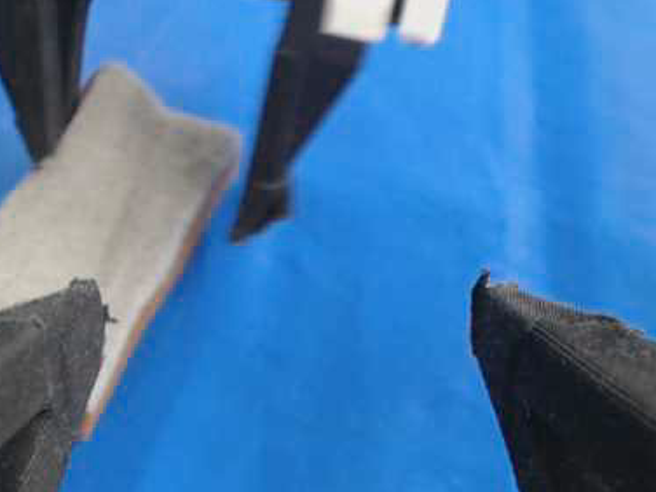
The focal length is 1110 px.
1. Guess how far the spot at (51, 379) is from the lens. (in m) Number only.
0.139
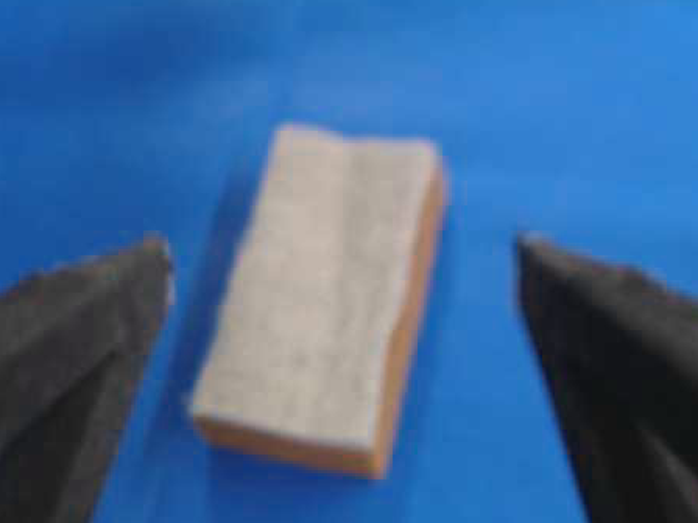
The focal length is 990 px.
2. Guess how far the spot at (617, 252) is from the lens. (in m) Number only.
0.318
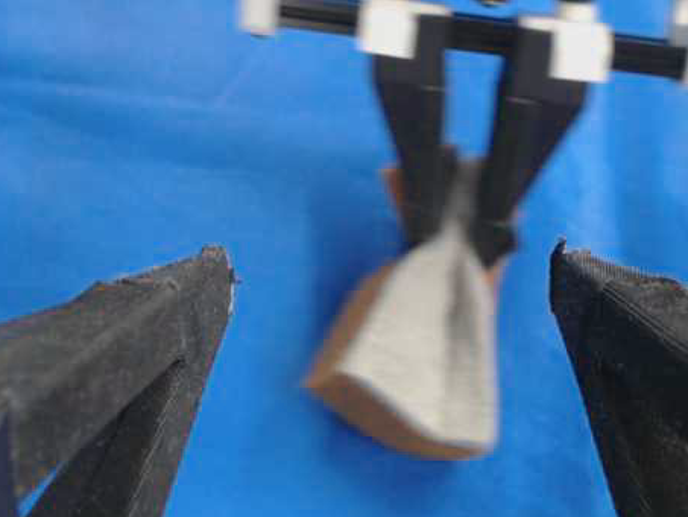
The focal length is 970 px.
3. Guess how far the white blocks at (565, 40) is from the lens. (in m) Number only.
0.266
